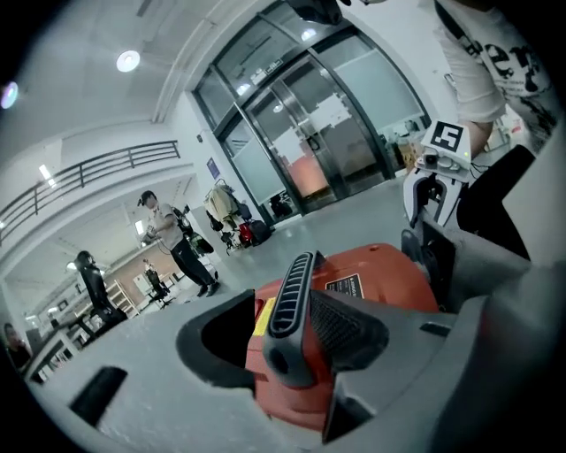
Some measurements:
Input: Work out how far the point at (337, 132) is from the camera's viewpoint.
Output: 69.0 inches
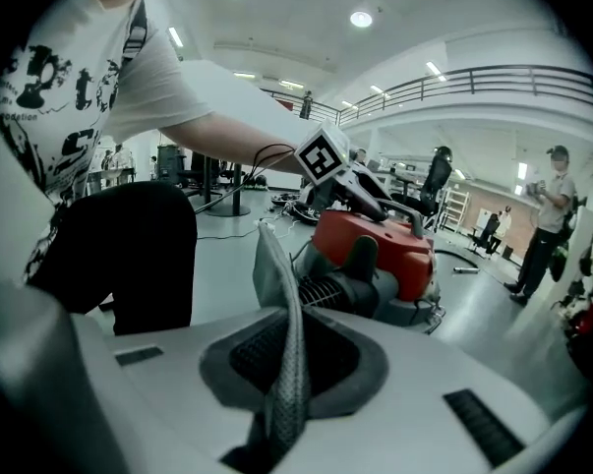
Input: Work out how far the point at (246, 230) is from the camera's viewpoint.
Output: 48.6 inches
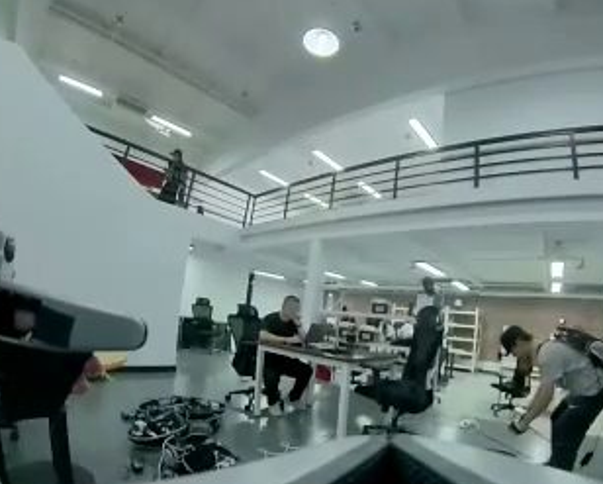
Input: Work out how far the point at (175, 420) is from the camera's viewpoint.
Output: 82.9 inches
